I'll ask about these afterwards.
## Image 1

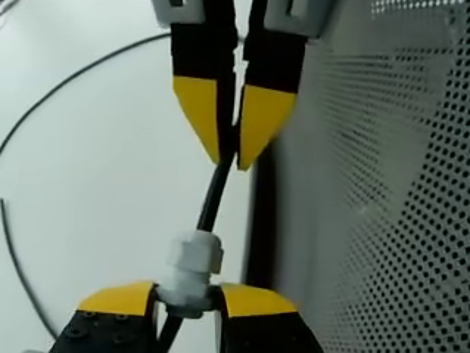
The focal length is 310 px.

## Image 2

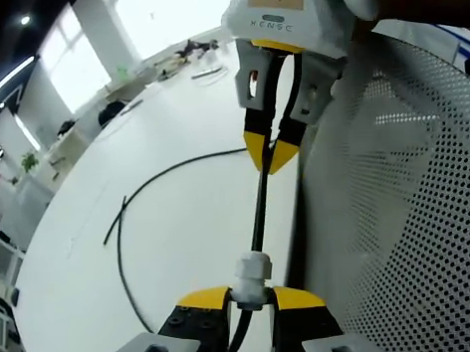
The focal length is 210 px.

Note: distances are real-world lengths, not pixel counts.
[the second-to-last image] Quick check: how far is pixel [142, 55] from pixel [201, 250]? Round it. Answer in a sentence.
The straight-line distance between pixel [142, 55] and pixel [201, 250] is 0.38 m.
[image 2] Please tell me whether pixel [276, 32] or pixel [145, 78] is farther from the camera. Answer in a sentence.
Comparing pixel [276, 32] with pixel [145, 78], the object at greater depth is pixel [145, 78].
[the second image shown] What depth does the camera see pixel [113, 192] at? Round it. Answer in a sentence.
As far as I can tell, pixel [113, 192] is 0.53 m from the camera.
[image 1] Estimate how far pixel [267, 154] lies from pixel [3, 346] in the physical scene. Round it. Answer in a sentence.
The distance of pixel [3, 346] from pixel [267, 154] is about 0.36 m.
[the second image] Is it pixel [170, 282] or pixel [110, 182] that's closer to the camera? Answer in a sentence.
When pixel [170, 282] and pixel [110, 182] are compared by distance to the camera, the closer is pixel [170, 282].
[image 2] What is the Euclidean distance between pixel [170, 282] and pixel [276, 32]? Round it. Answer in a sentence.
Going straight from pixel [170, 282] to pixel [276, 32] covers 0.32 m.
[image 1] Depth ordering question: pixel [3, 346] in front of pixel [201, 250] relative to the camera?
Nope
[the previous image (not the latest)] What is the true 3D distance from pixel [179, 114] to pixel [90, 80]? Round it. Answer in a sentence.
The real-world distance between pixel [179, 114] and pixel [90, 80] is approximately 0.19 m.
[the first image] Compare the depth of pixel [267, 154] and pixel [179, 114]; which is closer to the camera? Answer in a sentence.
Of pixel [267, 154] and pixel [179, 114], the shallower in depth is pixel [267, 154].
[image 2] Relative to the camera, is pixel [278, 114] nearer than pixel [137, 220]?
Nope
